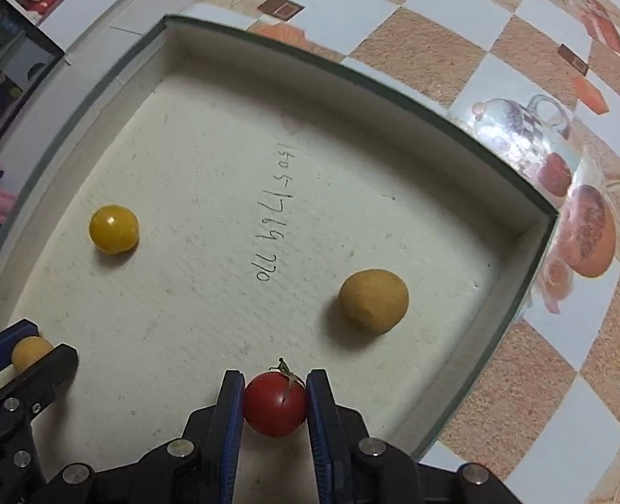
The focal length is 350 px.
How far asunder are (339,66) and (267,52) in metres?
0.04

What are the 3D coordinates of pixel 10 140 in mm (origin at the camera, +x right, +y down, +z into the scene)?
(-1141, -493, 934)

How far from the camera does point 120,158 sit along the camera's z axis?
16.5 cm

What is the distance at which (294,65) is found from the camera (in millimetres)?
140

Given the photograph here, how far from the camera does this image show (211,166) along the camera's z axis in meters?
0.16

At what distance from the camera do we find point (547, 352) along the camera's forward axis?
5.04 inches

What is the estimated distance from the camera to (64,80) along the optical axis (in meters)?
0.97

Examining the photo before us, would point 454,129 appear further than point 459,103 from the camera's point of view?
No

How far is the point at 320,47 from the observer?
17.5 centimetres

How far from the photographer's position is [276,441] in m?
0.13

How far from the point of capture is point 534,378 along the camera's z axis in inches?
4.97

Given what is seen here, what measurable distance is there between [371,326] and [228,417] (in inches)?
2.27

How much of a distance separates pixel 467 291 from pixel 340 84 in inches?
3.98

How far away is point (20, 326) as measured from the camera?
126mm

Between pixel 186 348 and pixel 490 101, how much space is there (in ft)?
0.65

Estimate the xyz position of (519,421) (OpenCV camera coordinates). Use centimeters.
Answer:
(9.7, 7.1, 12.2)

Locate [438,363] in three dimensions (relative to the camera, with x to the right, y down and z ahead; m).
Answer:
(0.054, 0.044, 0.131)

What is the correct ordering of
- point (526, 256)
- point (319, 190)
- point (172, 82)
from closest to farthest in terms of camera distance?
point (526, 256), point (319, 190), point (172, 82)

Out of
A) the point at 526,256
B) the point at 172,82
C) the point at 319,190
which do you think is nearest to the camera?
the point at 526,256

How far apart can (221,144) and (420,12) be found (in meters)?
0.16

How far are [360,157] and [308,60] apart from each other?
0.160 ft

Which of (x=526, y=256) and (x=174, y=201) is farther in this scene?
(x=174, y=201)

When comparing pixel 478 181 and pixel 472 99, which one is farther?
pixel 472 99
